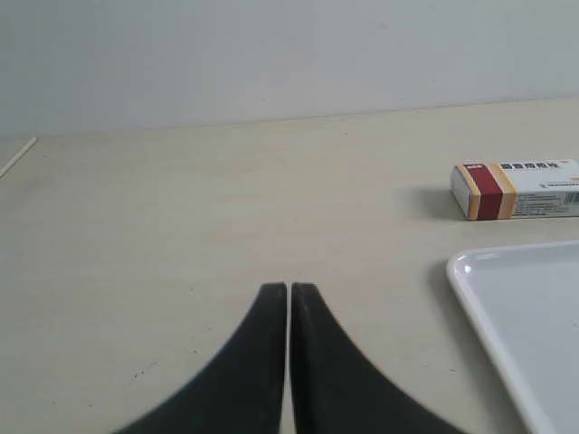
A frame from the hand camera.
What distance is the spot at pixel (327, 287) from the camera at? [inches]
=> 14.3
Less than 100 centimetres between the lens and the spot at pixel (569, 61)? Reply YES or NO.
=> YES
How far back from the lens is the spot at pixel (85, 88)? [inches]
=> 24.0
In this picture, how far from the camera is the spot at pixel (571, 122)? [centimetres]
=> 55.6
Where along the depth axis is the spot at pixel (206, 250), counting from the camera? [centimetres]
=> 41.6
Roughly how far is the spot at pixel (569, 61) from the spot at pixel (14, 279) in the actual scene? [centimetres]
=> 70.4
